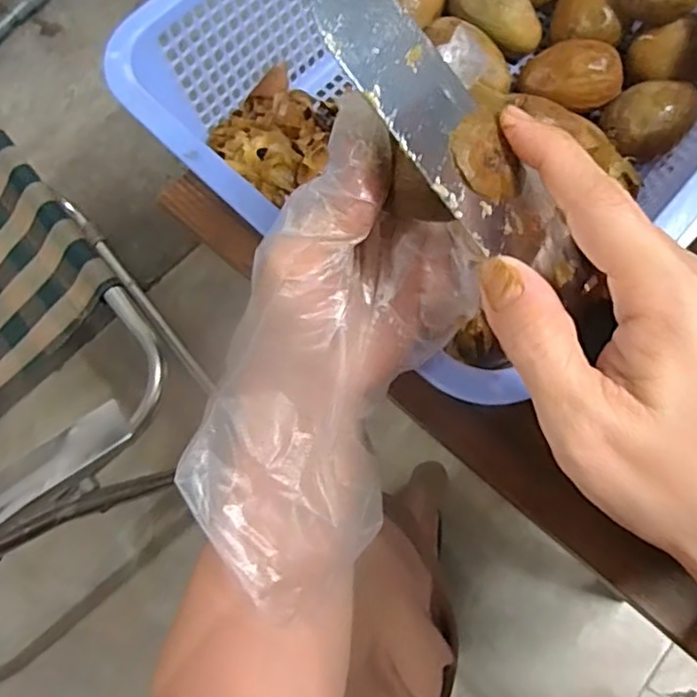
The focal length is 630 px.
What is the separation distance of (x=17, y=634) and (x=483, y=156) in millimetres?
874

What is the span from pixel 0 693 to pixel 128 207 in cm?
65.5

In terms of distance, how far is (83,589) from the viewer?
0.839 meters

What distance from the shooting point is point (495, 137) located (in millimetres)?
189

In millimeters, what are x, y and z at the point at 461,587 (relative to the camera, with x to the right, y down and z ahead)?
(142, 280, 811)

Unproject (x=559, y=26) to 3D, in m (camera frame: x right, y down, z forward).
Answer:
(0.153, -0.235, 0.418)

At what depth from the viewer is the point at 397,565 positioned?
0.368 metres

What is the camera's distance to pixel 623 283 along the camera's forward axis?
17.2cm

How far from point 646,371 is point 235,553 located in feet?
0.529

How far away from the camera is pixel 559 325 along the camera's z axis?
0.174 m

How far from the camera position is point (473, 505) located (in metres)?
0.822

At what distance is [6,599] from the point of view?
84.5 centimetres

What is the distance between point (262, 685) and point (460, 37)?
0.931ft

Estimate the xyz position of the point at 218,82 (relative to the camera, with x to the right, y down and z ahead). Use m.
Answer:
(-0.084, -0.178, 0.393)

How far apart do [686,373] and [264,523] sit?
0.509 feet

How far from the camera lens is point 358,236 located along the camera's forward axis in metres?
0.212

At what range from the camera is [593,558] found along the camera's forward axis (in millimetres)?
364
